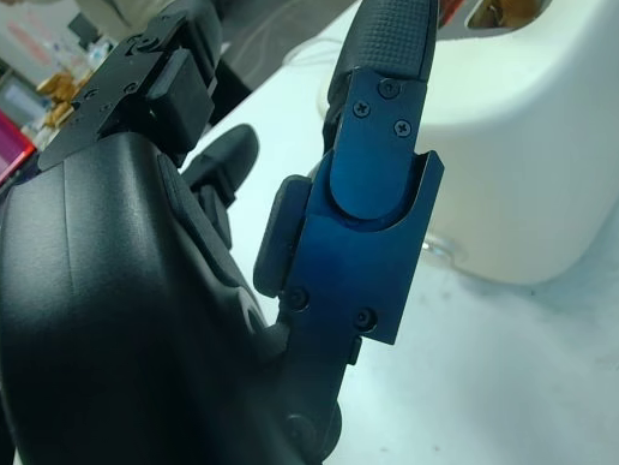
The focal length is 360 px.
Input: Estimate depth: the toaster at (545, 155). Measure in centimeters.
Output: approx. 16.0 cm
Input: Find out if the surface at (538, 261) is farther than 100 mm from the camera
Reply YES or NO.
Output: YES
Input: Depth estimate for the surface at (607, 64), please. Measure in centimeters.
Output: approx. 15.8 cm
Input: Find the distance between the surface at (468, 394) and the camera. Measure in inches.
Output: approx. 9.1 in
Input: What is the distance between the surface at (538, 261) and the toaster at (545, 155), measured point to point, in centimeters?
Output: approx. 7.8 cm
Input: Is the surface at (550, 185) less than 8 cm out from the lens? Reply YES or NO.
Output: NO
